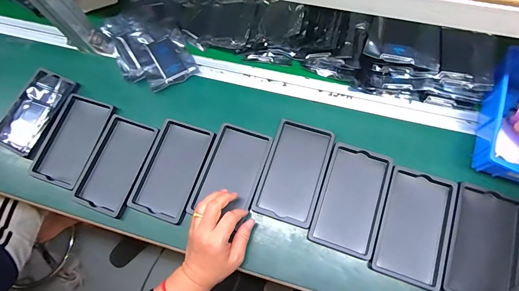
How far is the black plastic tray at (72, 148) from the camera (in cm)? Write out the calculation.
Opposite edges: (91, 100), (50, 183)
True size ≈ 16.0 cm
Size in the image = √((91 - 50)² + (183 - 100)²) = 93 px
Focal length ≈ 310 px
Distance from the camera = focal length · true size / size in the image = 310 · 16.0 / 93 = 53.3 cm
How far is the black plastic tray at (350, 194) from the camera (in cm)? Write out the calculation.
Opposite edges: (368, 151), (338, 250)
True size ≈ 15.9 cm
Size in the image = √((368 - 338)² + (250 - 151)²) = 103 px
Distance from the camera = focal length · true size / size in the image = 310 · 15.9 / 103 = 47.9 cm
